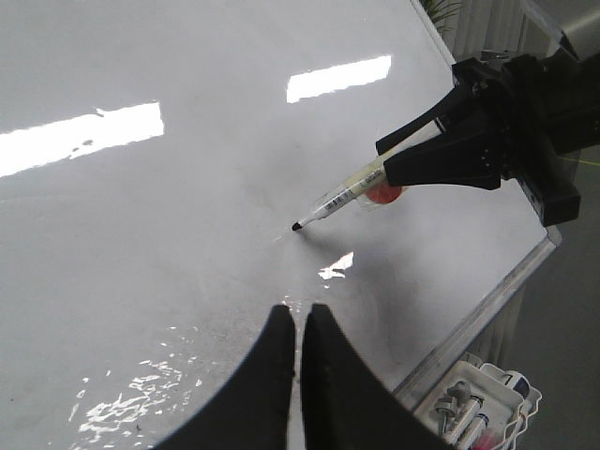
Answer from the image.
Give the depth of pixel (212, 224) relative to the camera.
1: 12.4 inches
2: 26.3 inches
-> 1
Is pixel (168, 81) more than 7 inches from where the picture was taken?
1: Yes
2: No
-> 1
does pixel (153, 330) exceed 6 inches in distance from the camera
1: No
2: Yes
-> 2
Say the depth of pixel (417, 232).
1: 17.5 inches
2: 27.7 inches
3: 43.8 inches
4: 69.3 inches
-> 1
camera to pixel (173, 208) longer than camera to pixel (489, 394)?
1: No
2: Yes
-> 1
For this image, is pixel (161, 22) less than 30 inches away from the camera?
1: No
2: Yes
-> 2
